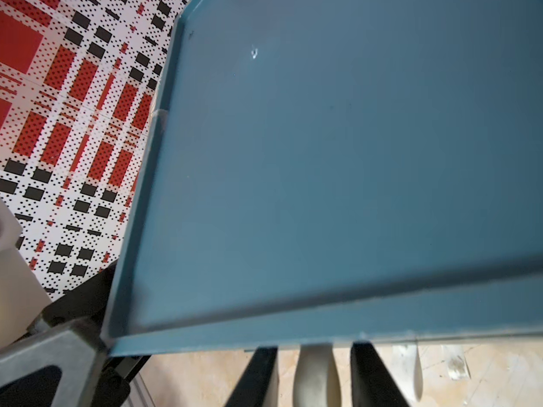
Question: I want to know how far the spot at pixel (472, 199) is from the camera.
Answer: around 4.7 centimetres

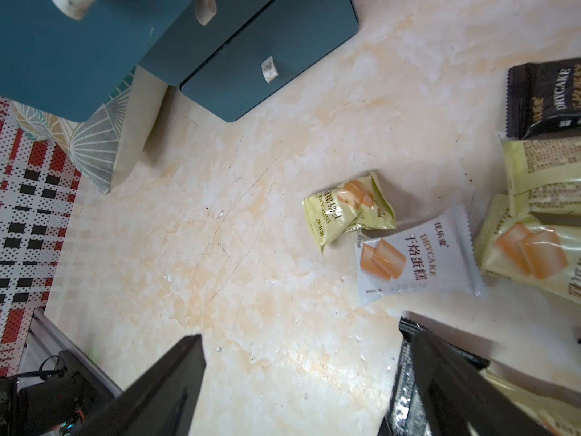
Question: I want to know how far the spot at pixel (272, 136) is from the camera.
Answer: around 28.6 centimetres

